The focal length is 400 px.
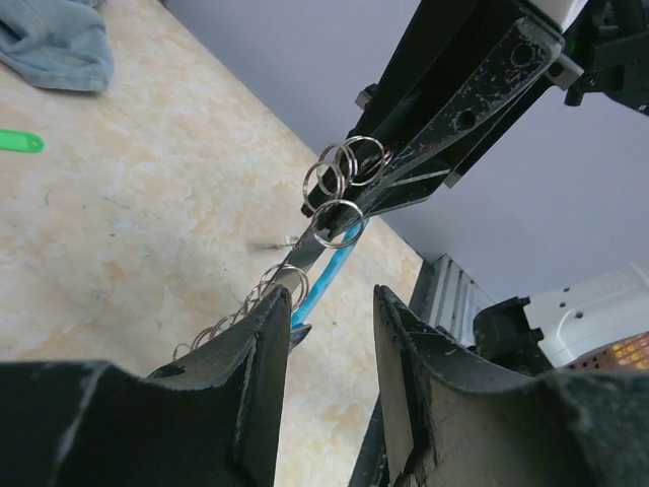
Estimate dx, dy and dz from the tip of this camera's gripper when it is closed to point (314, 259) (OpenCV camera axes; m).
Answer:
(-0.008, -0.012, 0.040)

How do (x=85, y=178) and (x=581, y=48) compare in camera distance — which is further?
(x=85, y=178)

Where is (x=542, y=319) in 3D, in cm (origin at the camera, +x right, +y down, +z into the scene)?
(22.0, 7.8, 40.8)

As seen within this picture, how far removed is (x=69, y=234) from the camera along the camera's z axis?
325 mm

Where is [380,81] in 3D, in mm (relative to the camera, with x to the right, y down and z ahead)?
(24, -75, 182)

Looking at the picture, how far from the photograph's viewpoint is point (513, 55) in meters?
0.16

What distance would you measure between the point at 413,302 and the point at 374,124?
0.48 metres

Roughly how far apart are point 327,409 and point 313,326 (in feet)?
0.30

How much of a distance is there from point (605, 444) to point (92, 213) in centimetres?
39.8

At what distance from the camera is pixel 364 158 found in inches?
7.21

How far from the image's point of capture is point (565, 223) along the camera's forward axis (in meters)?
0.67

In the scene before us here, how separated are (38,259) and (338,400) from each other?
0.953 ft

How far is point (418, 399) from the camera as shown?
7.1 centimetres

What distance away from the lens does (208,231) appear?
425 millimetres

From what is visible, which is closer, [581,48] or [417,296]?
[581,48]

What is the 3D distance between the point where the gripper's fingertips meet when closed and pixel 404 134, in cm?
8.7

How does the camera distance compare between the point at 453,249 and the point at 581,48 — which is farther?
the point at 453,249

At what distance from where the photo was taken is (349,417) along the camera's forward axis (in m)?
0.39

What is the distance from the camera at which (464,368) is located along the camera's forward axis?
7.4 cm

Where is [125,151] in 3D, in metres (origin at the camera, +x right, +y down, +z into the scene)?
(-0.217, -0.098, 0.418)

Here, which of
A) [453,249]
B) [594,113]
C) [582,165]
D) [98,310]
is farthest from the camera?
[453,249]

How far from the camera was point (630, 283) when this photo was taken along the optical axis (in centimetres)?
37.1

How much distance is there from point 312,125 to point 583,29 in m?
0.57

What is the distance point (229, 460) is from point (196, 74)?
2.094 feet

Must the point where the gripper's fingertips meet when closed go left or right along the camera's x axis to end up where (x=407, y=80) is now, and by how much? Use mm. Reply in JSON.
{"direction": "right", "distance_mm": 34}

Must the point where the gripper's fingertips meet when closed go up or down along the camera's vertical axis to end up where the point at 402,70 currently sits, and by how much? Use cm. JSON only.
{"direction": "up", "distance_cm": 9.7}

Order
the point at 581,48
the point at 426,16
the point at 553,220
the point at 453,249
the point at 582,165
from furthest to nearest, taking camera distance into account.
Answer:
the point at 453,249 → the point at 553,220 → the point at 582,165 → the point at 581,48 → the point at 426,16
